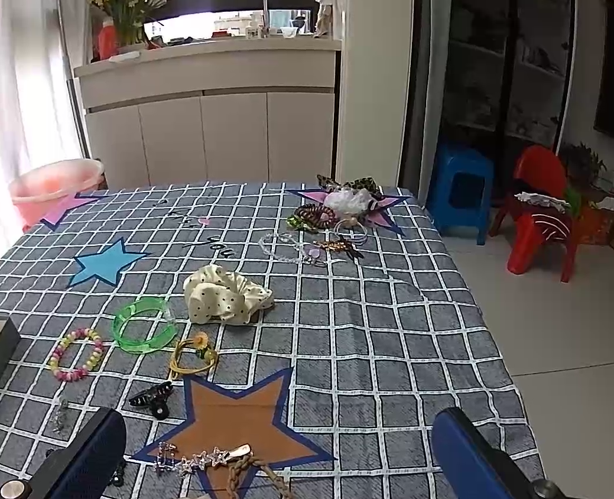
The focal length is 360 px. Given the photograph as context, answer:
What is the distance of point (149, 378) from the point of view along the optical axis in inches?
12.20

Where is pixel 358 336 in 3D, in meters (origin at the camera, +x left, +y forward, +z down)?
(-0.055, 0.374, 0.091)

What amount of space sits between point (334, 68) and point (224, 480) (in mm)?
1527

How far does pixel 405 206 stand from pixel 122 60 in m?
1.372

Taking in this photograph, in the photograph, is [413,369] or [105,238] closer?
[413,369]

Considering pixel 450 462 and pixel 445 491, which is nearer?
pixel 450 462

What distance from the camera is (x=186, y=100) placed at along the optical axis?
1.444 m

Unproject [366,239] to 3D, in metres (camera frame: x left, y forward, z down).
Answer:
(-0.090, 0.554, -0.017)

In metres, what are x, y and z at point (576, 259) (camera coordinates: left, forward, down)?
(-1.617, 1.742, -0.018)

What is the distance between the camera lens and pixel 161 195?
26.83 inches

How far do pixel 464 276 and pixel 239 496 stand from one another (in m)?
1.479

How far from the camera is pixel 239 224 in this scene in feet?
1.897

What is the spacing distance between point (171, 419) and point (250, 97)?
1.444 meters

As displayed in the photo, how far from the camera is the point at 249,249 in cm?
51.4

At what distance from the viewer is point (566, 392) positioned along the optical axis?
969 millimetres

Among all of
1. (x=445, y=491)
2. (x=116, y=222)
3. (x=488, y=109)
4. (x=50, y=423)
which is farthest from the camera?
(x=488, y=109)

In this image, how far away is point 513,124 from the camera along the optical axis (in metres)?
1.761

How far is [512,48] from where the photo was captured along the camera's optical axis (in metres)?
1.512

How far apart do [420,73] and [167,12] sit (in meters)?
1.397

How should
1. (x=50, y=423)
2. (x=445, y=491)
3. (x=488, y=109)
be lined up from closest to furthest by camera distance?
1. (x=445, y=491)
2. (x=50, y=423)
3. (x=488, y=109)

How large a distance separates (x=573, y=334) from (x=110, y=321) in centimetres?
162.6

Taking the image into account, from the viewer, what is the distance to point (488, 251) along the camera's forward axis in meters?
1.692

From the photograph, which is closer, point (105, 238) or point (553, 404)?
point (105, 238)
